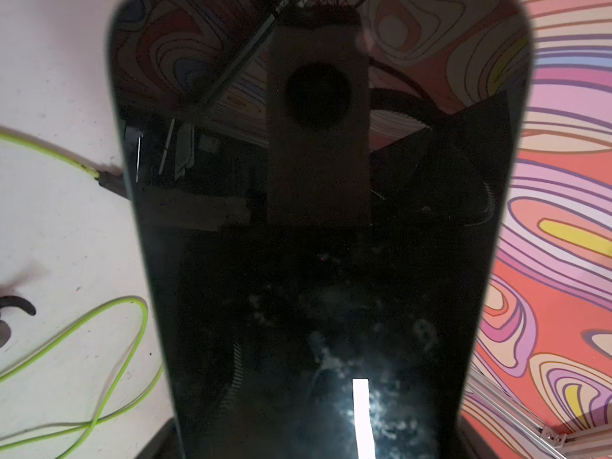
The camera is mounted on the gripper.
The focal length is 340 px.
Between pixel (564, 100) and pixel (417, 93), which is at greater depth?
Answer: Between pixel (564, 100) and pixel (417, 93), the object deeper in the scene is pixel (564, 100).
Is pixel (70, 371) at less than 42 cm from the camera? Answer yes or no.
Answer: Yes
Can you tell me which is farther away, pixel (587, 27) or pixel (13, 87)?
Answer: Between pixel (587, 27) and pixel (13, 87), the more distant from the lens is pixel (587, 27).
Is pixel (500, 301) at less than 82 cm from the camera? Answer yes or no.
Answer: Yes
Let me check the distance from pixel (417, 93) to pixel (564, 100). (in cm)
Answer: Taking depth into account, pixel (417, 93) and pixel (564, 100) are 38.2 cm apart.
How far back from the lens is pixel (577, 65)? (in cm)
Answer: The depth of pixel (577, 65) is 32.1 cm.
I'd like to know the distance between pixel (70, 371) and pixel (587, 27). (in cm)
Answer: The segment joining pixel (70, 371) and pixel (587, 27) has a length of 46.4 cm.
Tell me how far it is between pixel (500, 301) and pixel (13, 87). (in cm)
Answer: The segment joining pixel (500, 301) and pixel (13, 87) has a length of 65.3 cm.
